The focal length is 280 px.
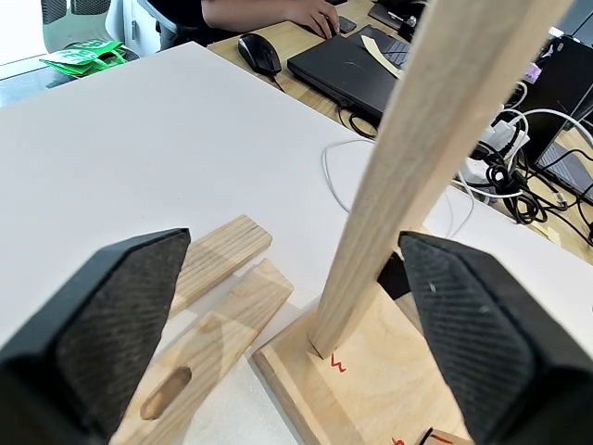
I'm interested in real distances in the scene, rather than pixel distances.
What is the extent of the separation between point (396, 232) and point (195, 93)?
360 mm

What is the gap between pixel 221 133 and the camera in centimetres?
33.9

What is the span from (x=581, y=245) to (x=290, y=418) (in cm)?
62.5

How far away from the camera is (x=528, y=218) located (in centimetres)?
47.6

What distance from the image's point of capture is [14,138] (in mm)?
240

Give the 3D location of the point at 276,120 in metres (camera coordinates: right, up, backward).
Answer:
(-0.025, 0.153, -0.398)

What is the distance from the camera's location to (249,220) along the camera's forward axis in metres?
0.25

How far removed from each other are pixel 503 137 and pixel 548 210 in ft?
0.58

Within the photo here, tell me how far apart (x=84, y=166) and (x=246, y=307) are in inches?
7.60

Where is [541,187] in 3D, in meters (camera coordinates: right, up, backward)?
(0.536, 0.089, -0.609)

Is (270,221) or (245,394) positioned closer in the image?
(245,394)

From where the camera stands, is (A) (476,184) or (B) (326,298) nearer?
(B) (326,298)

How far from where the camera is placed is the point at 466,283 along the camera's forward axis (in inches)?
2.40

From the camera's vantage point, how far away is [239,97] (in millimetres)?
401

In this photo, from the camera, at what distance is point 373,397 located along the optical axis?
18.9 cm

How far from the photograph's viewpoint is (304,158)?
367mm

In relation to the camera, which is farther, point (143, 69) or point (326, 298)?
point (143, 69)
